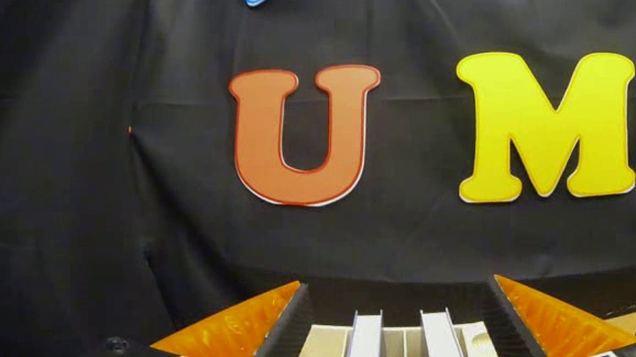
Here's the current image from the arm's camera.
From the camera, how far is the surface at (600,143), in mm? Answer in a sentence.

I'd estimate 424 mm.

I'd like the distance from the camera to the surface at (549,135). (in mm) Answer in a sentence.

Its depth is about 456 mm.

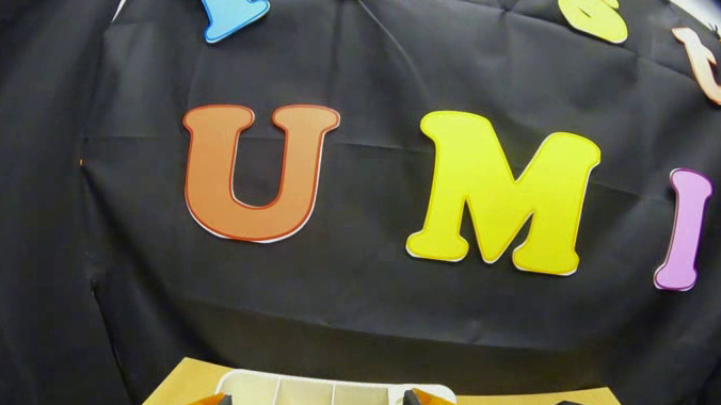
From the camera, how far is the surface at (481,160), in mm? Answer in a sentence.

I'd estimate 521 mm.

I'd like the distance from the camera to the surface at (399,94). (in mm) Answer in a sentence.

Its depth is about 543 mm.

